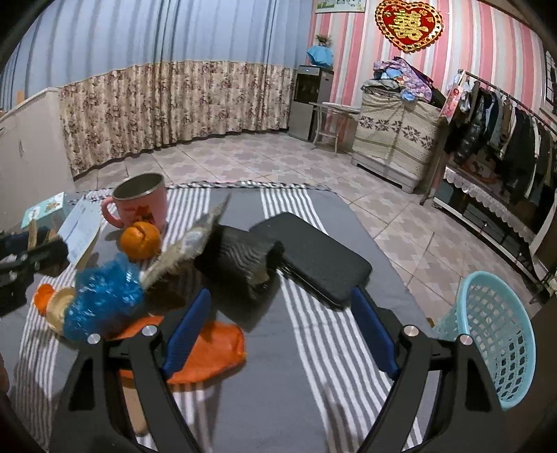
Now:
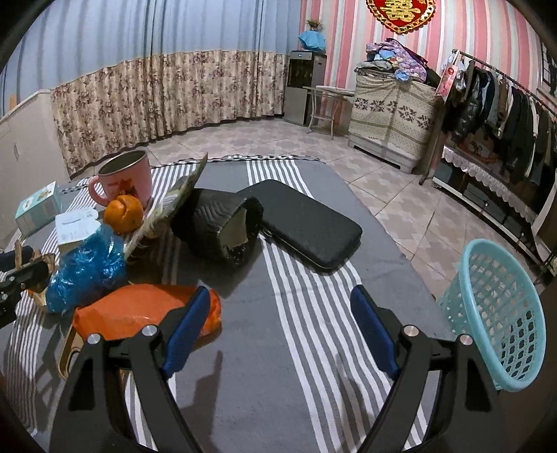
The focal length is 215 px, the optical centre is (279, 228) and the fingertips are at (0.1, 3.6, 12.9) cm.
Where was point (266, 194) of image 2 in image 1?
[283, 229]
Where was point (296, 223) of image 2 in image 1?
[312, 261]
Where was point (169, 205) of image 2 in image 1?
[194, 245]
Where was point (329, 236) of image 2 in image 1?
[342, 274]
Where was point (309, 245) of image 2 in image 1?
[324, 283]
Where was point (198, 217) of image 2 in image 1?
[226, 260]
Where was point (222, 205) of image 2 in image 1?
[251, 249]
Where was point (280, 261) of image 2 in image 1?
[297, 297]
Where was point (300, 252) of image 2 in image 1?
[316, 289]
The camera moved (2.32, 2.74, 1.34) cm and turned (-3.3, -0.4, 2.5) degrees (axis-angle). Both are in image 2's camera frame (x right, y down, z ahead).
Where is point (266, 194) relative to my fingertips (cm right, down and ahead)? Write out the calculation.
Same point in image 1: (283, 229)
Lens distortion: small
Without the rotation = (283, 229) rotated by (3.3, 0.4, -2.5) degrees = (284, 216)
Parallax in y = 216 − 194 = 22 px
Pixels from centre = 216 − 228 = -12 px
Depth = (focal length × move down − pixels from centre × move ahead) / parallax = (215 × 2.74 − (-12) × 1.34) / 22 = (589.1 − (-16.08)) / 22 = 605.18 / 22 = 27.5 cm
Right of the camera = (x − centre x) × depth / focal length = (266 − 279) × 27.5 / 215 = -1.7 cm
Down from the camera = (y − centre y) × depth / focal length = (194 − 228) × 27.5 / 215 = -4.3 cm
From the fingertips = (right, down, depth) − fingertips = (-1.7, -4.3, 27.5) − (0.1, 3.6, 12.9) = (-1.8, -7.9, 14.6) cm
Would the fingertips close on that exact spot? no
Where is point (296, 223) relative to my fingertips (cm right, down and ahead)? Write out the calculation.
Same point in image 1: (312, 261)
Lens distortion: small
Without the rotation = (312, 261) rotated by (3.3, 0.4, -2.5) degrees = (314, 247)
Parallax in y = 247 − 223 = 24 px
Pixels from centre = 247 − 228 = 19 px
Depth = (focal length × move down − pixels from centre × move ahead) / parallax = (215 × 2.74 − 19 × 1.34) / 24 = (589.1 − 25.46) / 24 = 563.64 / 24 = 23.5 cm
Right of the camera = (x − centre x) × depth / focal length = (296 − 279) × 23.5 / 215 = 1.9 cm
Down from the camera = (y − centre y) × depth / focal length = (223 − 228) × 23.5 / 215 = -0.5 cm
From the fingertips = (right, down, depth) − fingertips = (1.9, -0.5, 23.5) − (0.1, 3.6, 12.9) = (1.8, -4.1, 10.6) cm
Would the fingertips close on that exact spot? no
